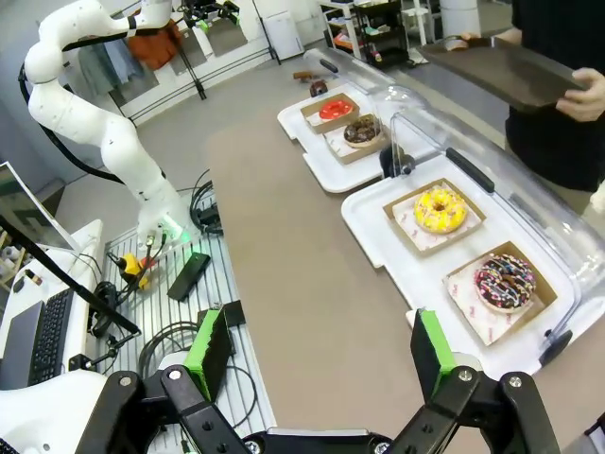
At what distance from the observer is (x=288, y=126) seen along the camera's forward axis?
934mm

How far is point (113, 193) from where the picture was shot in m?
2.987

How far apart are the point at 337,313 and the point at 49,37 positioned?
942 mm

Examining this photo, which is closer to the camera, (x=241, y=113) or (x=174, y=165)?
(x=174, y=165)

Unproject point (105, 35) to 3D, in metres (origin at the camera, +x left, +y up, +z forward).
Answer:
(0.567, 0.572, 0.746)

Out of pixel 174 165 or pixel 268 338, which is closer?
pixel 268 338

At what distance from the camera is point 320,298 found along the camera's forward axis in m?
0.574

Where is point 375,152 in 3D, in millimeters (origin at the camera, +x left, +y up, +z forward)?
(-169, 189, 764)

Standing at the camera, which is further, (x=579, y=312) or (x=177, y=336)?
(x=177, y=336)

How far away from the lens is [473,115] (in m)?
2.091

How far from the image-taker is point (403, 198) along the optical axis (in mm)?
623

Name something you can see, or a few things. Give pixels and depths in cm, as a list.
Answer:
- yellow donut (440, 209): 59.8 cm
- dark sprinkled donut (503, 280): 44.8 cm

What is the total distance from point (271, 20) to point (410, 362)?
398.2cm

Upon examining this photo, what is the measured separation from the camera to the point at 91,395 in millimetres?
298

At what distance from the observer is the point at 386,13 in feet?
8.849

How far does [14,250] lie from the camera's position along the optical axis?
7.442ft

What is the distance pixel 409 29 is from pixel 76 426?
140.74 inches

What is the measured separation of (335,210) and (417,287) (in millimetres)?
249
